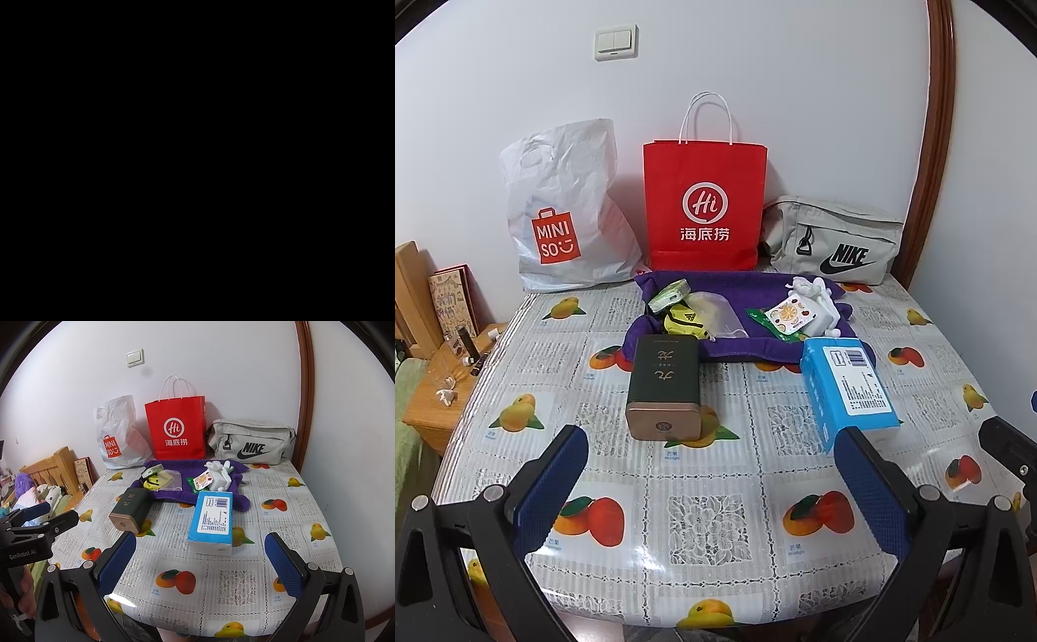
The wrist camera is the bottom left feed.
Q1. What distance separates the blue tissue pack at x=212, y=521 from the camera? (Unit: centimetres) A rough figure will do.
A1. around 32 centimetres

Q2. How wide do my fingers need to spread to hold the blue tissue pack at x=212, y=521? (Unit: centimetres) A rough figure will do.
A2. around 9 centimetres

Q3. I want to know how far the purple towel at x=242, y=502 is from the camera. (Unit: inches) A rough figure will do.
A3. around 16 inches

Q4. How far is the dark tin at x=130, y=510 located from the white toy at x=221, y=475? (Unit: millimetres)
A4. around 293 millimetres

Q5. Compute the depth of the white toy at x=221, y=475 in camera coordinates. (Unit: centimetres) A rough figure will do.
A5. around 48 centimetres

